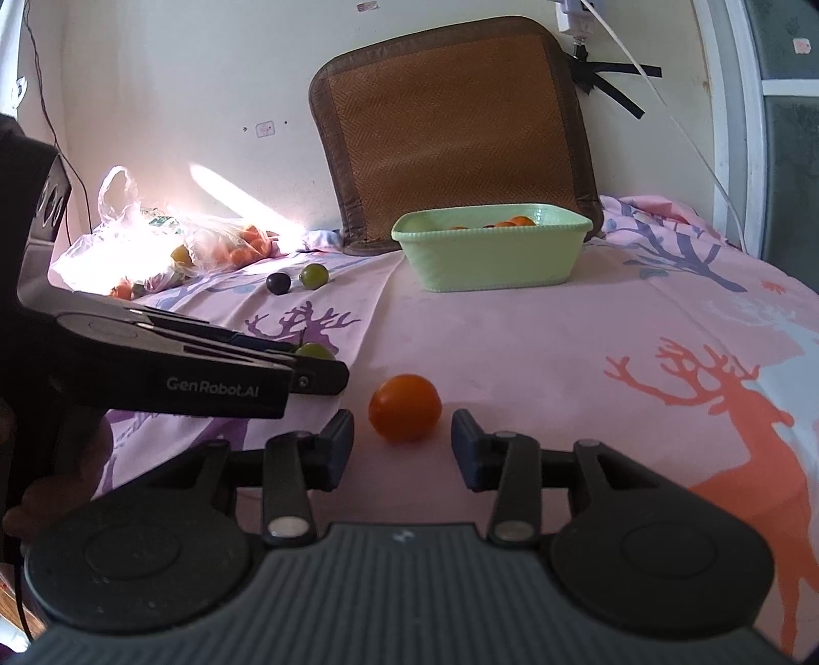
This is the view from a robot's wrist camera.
how far apart the light green basket near (473, 259) and the brown woven cushion near (467, 114)
Use mm. Tell me briefly. -> Just about 312 millimetres.
Which is closer to the camera if you compare the light green basket and the orange fruit near (405, 407)? Tell me briefly. -> The nearer one is the orange fruit.
Determine whether the orange fruit near (405, 407) is narrower than 60 millimetres. Write 1 for yes and 0 for no. -> 1
Tell me which of the brown woven cushion and the green tomato near (314, 275) sits nearer to the lens. Tell me briefly. -> The green tomato is closer to the camera.
